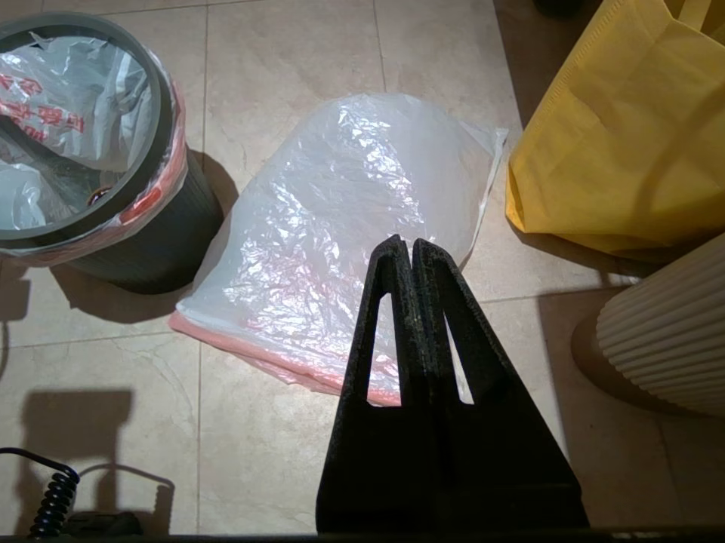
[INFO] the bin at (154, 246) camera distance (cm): 57
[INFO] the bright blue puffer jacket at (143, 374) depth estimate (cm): Bright blue puffer jacket not visible.
